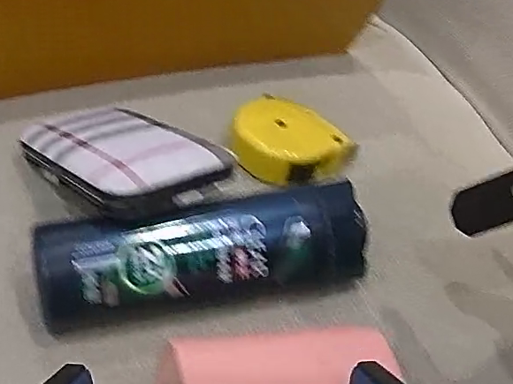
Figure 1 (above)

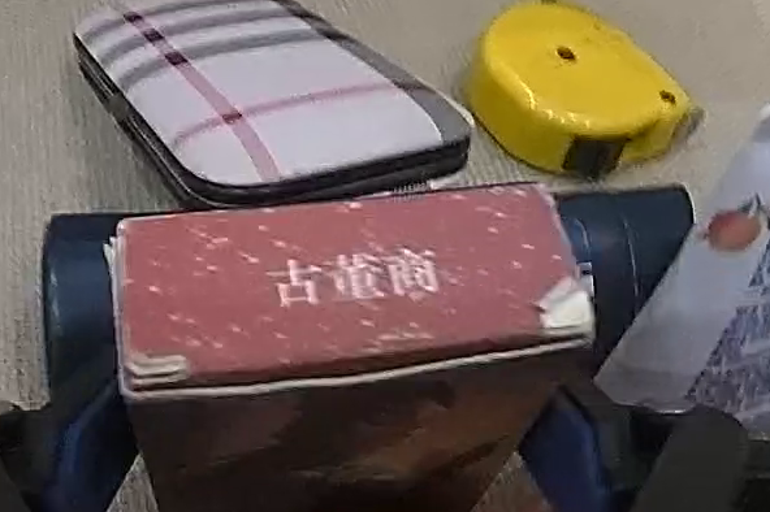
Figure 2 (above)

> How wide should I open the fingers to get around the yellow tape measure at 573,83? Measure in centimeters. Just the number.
5.5
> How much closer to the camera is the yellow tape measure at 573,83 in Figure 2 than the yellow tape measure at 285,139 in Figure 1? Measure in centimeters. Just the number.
6.7
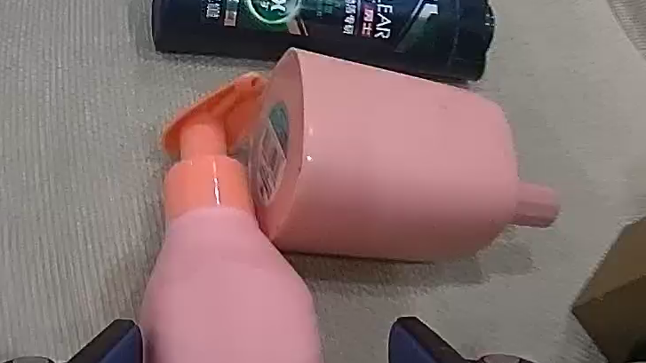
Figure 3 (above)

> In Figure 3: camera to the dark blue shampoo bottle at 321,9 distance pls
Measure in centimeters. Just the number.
23.8
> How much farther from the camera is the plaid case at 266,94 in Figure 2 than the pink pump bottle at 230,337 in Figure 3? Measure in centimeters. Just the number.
3.9
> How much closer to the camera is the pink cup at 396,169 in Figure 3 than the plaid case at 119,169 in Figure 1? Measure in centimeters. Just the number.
5.5
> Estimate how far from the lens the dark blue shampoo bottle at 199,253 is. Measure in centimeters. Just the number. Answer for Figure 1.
23.5
